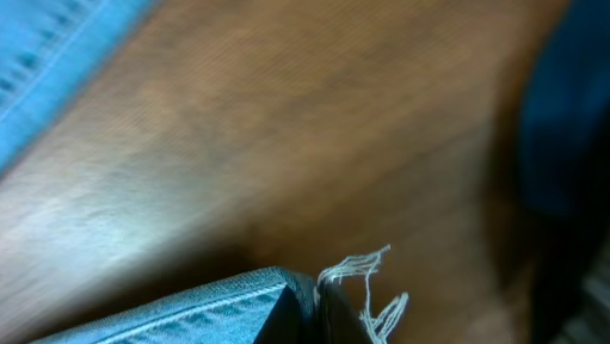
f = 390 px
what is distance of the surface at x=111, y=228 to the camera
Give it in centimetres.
It's about 20.0 cm away.
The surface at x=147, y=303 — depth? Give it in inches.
Looks like 7.9 in.
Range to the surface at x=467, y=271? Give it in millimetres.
Roughly 178 mm from the viewpoint.
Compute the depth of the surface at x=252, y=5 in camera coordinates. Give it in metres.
Roughly 0.173 m from the viewpoint.
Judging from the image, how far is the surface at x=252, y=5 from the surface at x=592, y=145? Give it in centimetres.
Straight line: 15.1 cm.
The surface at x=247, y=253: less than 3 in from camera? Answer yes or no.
no
